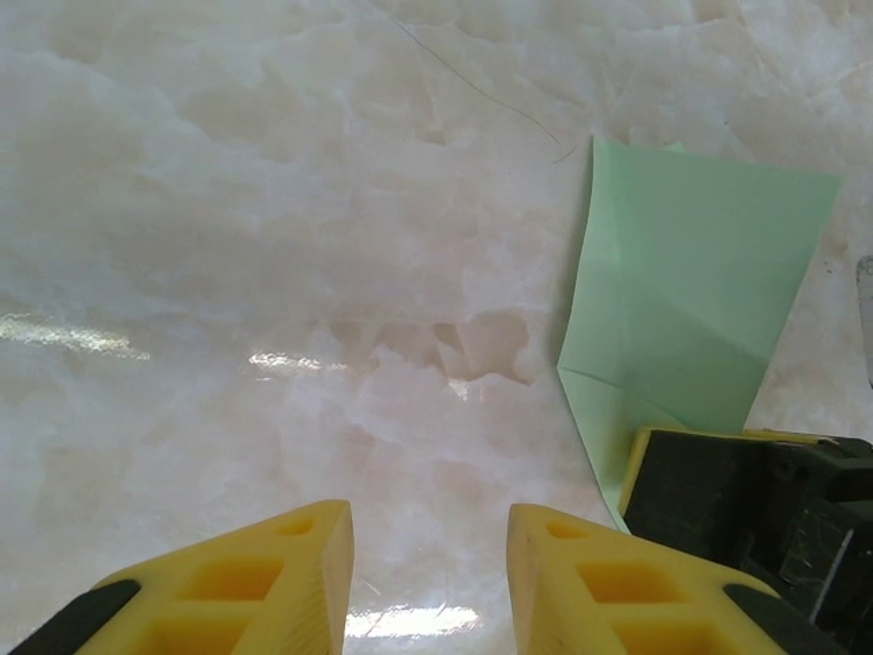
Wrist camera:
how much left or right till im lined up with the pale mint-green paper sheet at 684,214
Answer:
Estimate: 11.1 cm right.
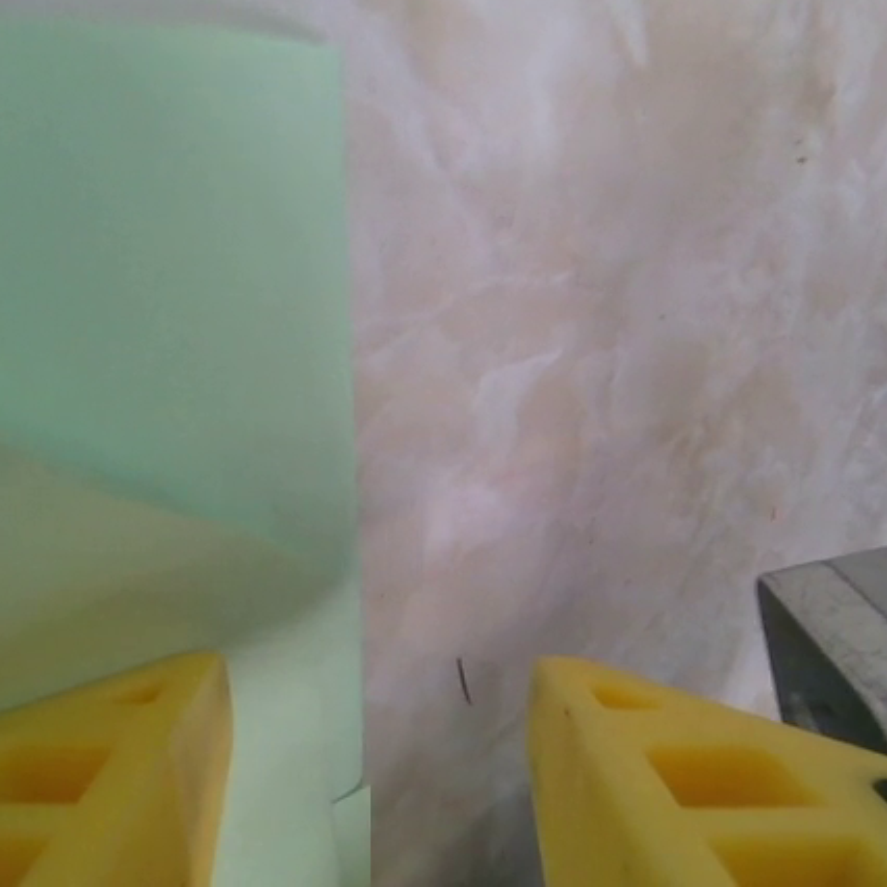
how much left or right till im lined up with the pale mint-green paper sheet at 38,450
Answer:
Estimate: 3.2 cm left.
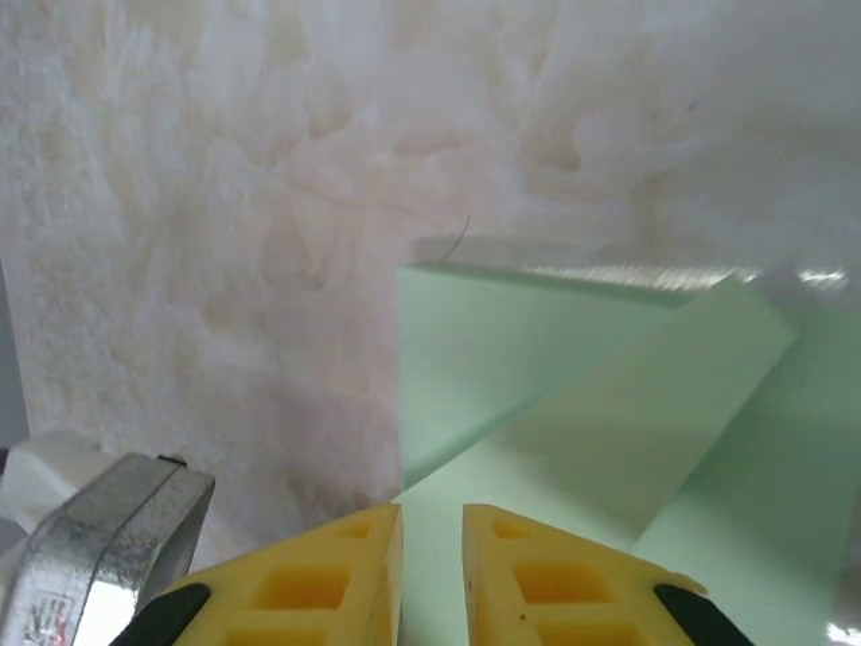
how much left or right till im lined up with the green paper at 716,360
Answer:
Estimate: 4.7 cm right.
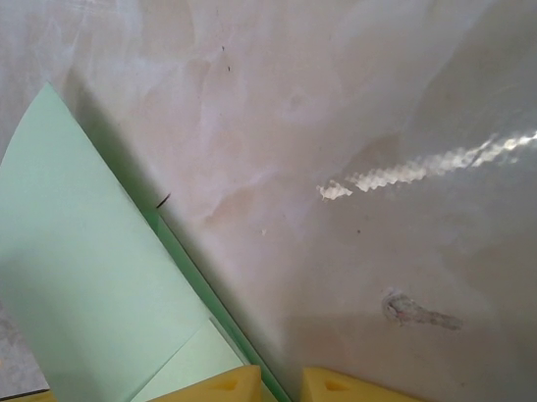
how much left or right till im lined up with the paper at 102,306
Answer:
Estimate: 5.6 cm left.
